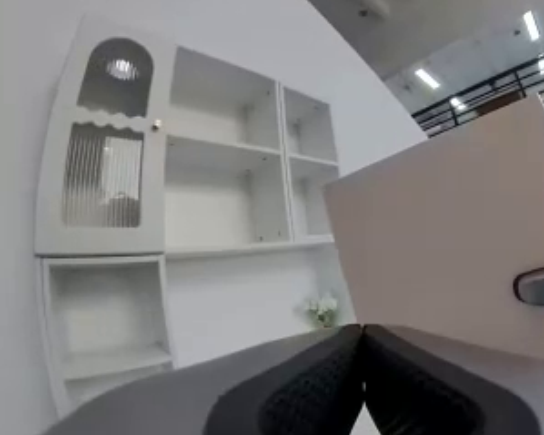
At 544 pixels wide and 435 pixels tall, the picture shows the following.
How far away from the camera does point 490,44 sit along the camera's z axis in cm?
386.2

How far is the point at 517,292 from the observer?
15.6 cm

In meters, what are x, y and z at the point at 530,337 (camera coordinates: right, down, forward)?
(0.194, 0.105, 0.147)

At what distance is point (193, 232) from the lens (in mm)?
974

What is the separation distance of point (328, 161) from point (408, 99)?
524.4 centimetres

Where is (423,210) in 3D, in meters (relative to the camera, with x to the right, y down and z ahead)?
(0.130, -0.005, 0.215)

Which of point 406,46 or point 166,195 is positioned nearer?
point 166,195

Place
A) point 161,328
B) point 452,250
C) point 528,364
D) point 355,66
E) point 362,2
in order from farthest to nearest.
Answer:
point 362,2, point 355,66, point 161,328, point 452,250, point 528,364

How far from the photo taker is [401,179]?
0.745 ft

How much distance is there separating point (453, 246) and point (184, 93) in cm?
108.7

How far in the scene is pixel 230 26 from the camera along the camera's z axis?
1.202 metres

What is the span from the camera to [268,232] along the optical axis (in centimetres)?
100.8

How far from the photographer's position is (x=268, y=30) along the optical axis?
134.5cm

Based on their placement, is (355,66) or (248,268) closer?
(248,268)

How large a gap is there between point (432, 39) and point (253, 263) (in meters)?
5.535

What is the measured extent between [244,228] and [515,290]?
3.167 ft

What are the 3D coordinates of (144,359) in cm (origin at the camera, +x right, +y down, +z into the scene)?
(-31.4, 33.0, 63.6)

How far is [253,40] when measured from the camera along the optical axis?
127.2 centimetres

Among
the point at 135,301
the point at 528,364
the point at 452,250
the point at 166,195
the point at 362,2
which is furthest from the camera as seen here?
the point at 362,2

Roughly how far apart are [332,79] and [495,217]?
166.5cm

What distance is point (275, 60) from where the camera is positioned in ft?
4.369

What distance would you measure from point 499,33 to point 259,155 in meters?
6.343

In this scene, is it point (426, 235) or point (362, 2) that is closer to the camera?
point (426, 235)
